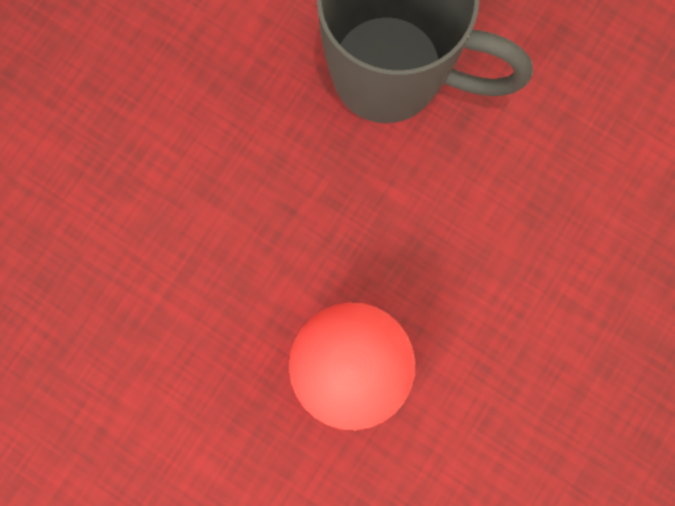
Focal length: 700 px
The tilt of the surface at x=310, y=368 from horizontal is 40 deg.
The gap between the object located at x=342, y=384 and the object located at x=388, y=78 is 4.3 inches.
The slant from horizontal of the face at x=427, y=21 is 84 deg.
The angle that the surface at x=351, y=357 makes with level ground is 8 deg.
